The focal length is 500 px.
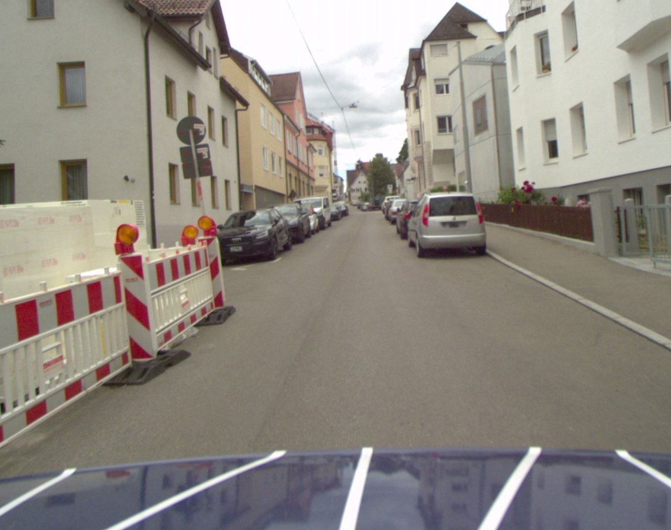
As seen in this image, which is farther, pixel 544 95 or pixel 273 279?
pixel 544 95

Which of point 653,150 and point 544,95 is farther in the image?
point 544,95

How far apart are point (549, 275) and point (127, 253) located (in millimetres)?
7176

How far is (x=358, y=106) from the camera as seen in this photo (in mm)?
27933

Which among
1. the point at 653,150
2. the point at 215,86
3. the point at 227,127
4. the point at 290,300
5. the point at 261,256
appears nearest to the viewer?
the point at 290,300

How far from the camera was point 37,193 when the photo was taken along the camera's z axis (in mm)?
14881

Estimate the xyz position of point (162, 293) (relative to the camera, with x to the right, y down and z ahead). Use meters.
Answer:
(-1.86, 0.28, 5.65)

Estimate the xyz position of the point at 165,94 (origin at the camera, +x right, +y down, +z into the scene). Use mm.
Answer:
(-5483, -5591, 16042)

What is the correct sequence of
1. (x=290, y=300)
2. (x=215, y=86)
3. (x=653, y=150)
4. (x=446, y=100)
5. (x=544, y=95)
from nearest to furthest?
(x=290, y=300) < (x=653, y=150) < (x=544, y=95) < (x=215, y=86) < (x=446, y=100)

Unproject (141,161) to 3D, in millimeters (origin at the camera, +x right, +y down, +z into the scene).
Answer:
(-5556, -3060, 14571)

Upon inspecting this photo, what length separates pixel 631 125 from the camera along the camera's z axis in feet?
39.6

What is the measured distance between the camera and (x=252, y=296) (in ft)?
31.4

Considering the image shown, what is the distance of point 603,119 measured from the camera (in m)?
12.9

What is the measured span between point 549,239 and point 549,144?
8.91 metres

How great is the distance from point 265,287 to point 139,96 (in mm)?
7935

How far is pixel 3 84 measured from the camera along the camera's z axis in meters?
14.7

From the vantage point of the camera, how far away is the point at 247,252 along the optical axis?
13.7 meters

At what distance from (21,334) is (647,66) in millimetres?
12590

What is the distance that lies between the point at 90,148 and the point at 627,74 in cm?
1474

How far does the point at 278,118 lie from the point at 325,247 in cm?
2112

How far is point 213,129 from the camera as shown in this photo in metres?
21.0

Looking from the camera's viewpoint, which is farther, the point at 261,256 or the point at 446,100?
the point at 446,100

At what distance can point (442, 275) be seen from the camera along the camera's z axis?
10002mm
